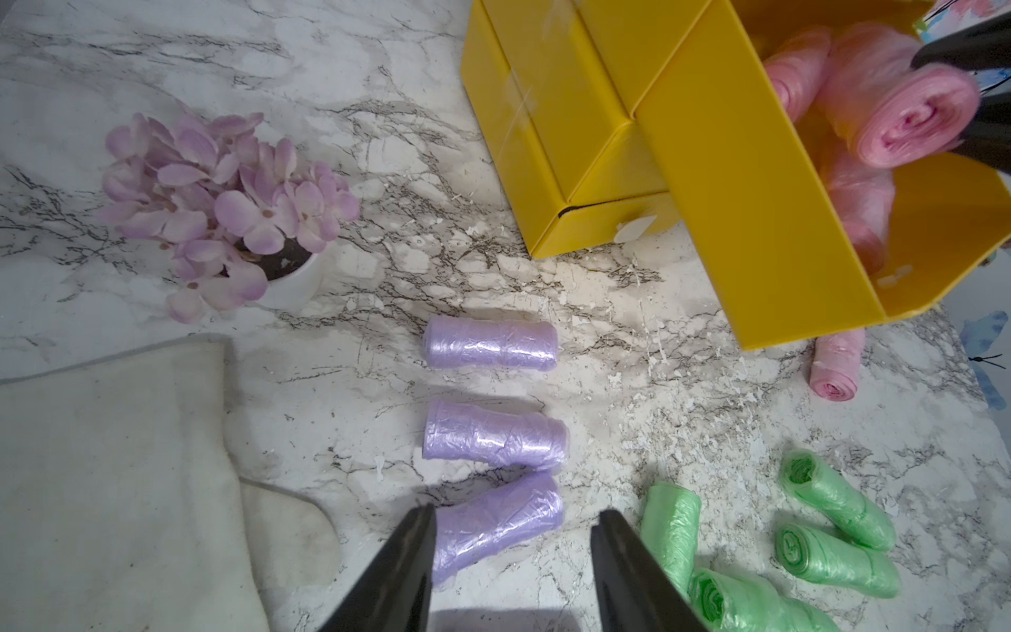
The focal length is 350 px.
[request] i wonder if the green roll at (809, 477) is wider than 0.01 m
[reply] yep
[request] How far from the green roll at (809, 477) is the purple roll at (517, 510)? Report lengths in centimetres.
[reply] around 28.1 cm
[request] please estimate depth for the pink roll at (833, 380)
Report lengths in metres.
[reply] around 0.365 m
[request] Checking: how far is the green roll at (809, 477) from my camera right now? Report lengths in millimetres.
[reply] around 321 mm
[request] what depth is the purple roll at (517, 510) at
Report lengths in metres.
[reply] around 0.231 m
